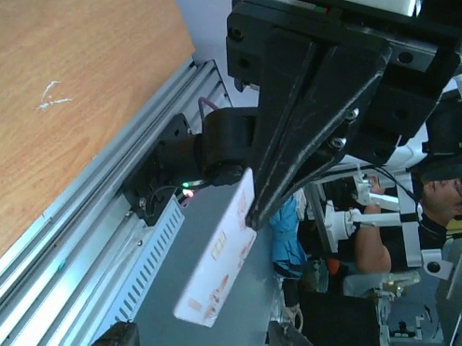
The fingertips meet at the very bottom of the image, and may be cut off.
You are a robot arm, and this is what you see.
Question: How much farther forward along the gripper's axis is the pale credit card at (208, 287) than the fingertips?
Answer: roughly 3.3 cm

